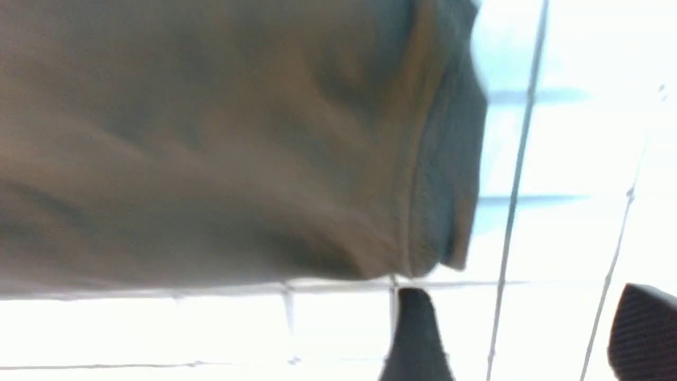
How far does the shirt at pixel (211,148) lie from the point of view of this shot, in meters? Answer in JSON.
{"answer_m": 0.177}

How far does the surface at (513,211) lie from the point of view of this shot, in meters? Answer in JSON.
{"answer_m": 0.189}

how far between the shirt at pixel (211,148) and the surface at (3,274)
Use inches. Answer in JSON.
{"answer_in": 4.2}

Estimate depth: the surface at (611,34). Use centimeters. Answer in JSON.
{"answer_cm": 15.8}

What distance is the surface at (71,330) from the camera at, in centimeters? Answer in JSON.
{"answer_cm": 21.9}

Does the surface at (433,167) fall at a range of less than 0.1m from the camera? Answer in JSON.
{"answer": false}

